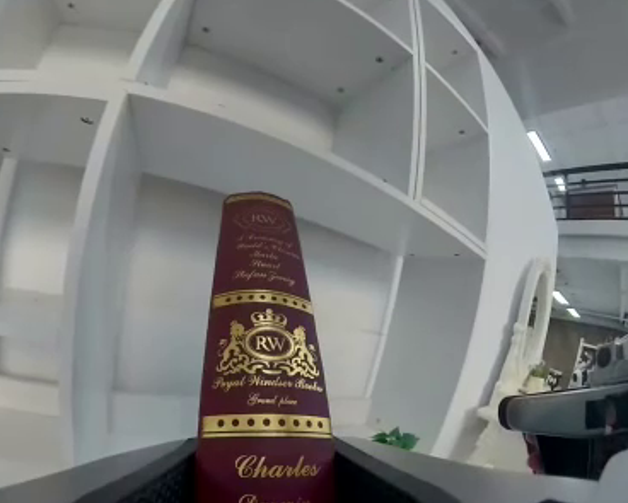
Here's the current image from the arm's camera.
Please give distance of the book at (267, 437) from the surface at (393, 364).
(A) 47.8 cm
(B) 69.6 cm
B
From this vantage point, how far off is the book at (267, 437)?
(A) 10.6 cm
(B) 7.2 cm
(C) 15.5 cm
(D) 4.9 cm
B
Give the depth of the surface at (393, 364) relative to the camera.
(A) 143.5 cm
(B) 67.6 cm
B
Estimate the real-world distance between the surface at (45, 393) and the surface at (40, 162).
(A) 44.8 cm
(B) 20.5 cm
A
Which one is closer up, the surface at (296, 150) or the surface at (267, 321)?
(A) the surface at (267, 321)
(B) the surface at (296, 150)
A
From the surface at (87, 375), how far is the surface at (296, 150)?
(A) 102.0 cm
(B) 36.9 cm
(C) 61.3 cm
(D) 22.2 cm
B
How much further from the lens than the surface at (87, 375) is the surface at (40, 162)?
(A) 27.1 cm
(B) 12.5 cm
B
